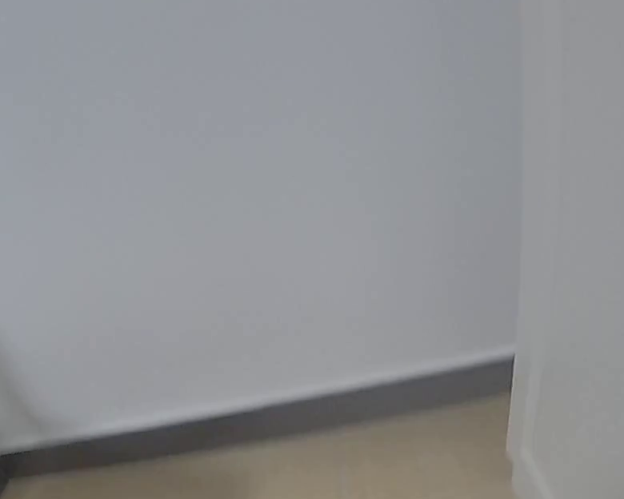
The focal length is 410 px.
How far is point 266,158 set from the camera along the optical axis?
578 mm

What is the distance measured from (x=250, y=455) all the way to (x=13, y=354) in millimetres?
484

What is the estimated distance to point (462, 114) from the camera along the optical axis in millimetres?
554

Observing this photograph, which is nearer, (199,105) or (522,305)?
(522,305)

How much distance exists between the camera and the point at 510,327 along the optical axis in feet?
2.165

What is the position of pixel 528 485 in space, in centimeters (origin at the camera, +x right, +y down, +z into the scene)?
(26.6, 28.2, 40.8)

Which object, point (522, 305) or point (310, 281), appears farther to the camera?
point (310, 281)

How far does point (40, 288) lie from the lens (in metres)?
0.635

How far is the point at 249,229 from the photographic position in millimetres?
610

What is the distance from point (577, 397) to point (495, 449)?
1.218 feet

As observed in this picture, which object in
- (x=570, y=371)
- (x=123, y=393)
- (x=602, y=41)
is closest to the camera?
(x=602, y=41)

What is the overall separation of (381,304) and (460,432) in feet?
0.911

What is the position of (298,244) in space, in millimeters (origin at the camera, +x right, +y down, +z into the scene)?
(-19, -8, 617)

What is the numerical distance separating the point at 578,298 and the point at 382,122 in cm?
35.9

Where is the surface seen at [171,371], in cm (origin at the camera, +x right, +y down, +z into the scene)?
(-24.7, 19.9, 68.8)

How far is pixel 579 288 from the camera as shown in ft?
0.940

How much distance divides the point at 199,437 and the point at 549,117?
74.7cm

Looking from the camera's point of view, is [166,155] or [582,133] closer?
[582,133]

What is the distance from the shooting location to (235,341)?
669 mm

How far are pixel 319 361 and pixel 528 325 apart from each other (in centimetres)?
38.0

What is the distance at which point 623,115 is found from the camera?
214 mm

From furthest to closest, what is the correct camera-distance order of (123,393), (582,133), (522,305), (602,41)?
(123,393), (522,305), (582,133), (602,41)

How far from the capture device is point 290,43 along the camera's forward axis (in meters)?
0.529
